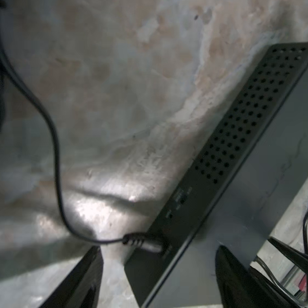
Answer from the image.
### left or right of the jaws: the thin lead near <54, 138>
Left

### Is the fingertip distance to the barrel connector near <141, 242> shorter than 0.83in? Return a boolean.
True

